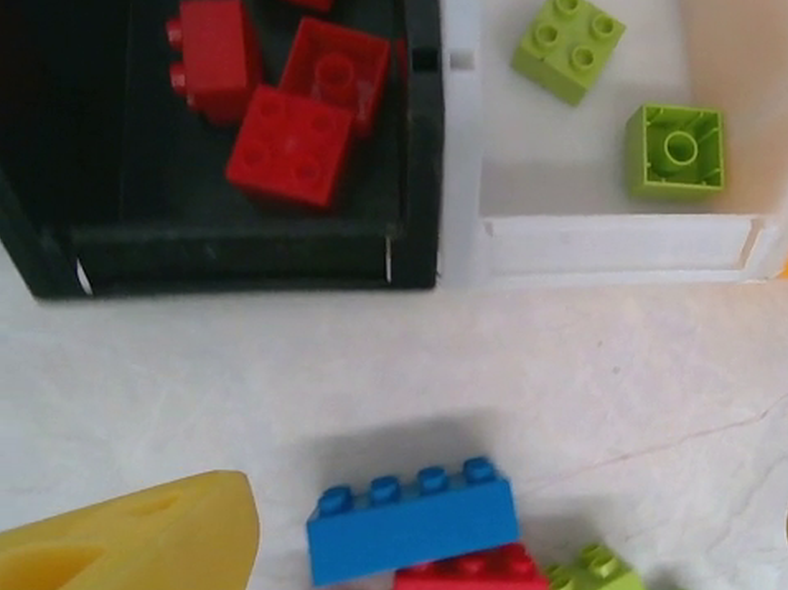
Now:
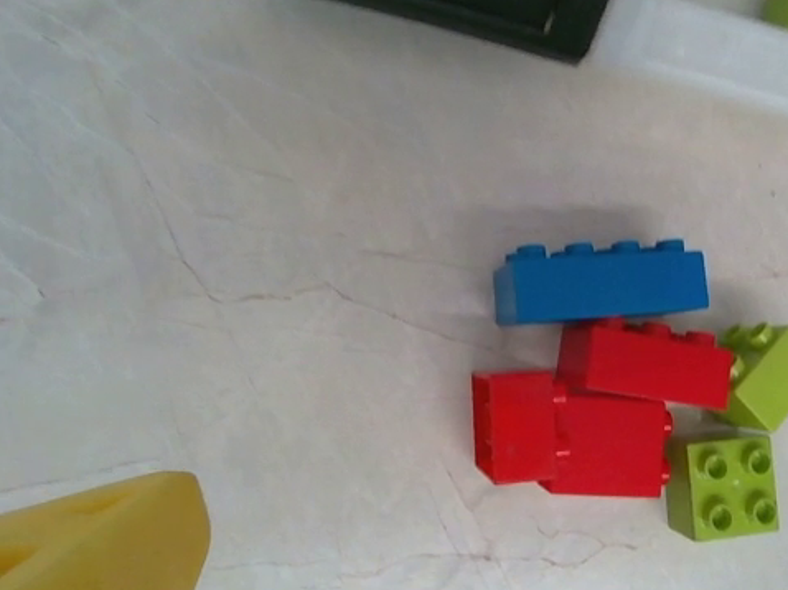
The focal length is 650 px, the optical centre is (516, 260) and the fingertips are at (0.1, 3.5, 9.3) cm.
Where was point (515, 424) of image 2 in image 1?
out of view
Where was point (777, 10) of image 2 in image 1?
[631, 165]
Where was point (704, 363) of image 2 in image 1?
out of view
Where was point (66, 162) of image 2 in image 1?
out of view
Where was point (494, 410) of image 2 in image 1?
out of view
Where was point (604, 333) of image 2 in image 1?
[409, 585]
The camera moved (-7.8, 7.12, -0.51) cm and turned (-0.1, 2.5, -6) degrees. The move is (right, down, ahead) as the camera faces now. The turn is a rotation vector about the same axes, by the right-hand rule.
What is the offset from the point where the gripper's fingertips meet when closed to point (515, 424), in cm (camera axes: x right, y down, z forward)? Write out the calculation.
Match in image 1: out of view, so can't triangulate
Depth ≈ 18.9 cm
Right of the camera = (x - centre x) × depth / focal length = (515 - 516) × 18.9 / 650 = 0.0 cm
Down from the camera = (y - centre y) × depth / focal length = (424 - 260) × 18.9 / 650 = 4.8 cm
From the fingertips = (right, down, depth) - fingertips = (0.0, 4.8, 18.9) - (0.1, 3.5, 9.3) = (-0.1, 1.3, 9.6) cm
Between the fingers? no
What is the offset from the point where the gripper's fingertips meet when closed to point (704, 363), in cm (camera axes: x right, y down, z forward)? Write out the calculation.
Match in image 1: out of view, so can't triangulate
Depth ≈ 20.4 cm
Right of the camera = (x - centre x) × depth / focal length = (704 - 516) × 20.4 / 650 = 5.9 cm
Down from the camera = (y - centre y) × depth / focal length = (363 - 260) × 20.4 / 650 = 3.2 cm
From the fingertips = (right, down, depth) - fingertips = (5.9, 3.2, 20.4) - (0.1, 3.5, 9.3) = (5.8, -0.3, 11.1) cm
Between the fingers? no
